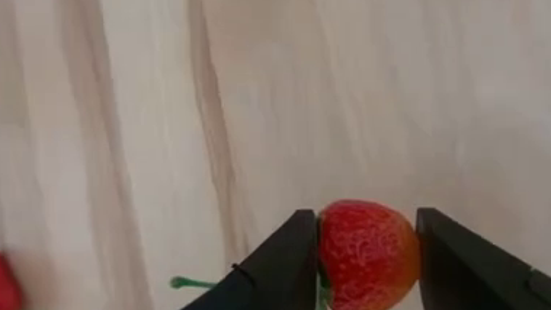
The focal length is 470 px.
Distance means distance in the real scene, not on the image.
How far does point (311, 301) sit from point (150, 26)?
148 millimetres

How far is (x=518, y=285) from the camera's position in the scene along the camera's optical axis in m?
0.07

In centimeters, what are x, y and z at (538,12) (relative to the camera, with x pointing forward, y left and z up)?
(14.2, -8.4, 4.6)

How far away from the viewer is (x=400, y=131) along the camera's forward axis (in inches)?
6.23

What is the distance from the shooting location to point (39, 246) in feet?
0.71

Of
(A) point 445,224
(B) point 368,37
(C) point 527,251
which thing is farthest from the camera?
(B) point 368,37

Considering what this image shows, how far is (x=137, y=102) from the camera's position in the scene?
0.20m

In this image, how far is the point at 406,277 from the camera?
9.7 cm

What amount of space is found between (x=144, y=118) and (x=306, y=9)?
7.9cm

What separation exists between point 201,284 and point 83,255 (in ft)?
0.19

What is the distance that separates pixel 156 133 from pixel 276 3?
2.78 inches

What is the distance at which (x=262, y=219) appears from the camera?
0.581 feet

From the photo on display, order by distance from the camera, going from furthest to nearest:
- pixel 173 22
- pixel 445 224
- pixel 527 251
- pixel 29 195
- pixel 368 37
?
pixel 29 195 → pixel 173 22 → pixel 368 37 → pixel 527 251 → pixel 445 224

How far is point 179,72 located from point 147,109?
2.1 centimetres

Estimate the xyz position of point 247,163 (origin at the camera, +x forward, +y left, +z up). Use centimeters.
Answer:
(18.0, 1.0, -0.3)

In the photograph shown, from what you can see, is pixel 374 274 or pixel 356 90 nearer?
pixel 374 274

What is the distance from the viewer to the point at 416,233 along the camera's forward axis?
0.325 ft

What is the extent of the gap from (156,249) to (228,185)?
0.136 ft

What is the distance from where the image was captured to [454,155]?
15.1 centimetres

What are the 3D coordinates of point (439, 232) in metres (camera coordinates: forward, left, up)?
(0.087, -0.031, -0.015)

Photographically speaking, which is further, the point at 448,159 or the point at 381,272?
the point at 448,159

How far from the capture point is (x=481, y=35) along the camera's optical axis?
0.487 ft
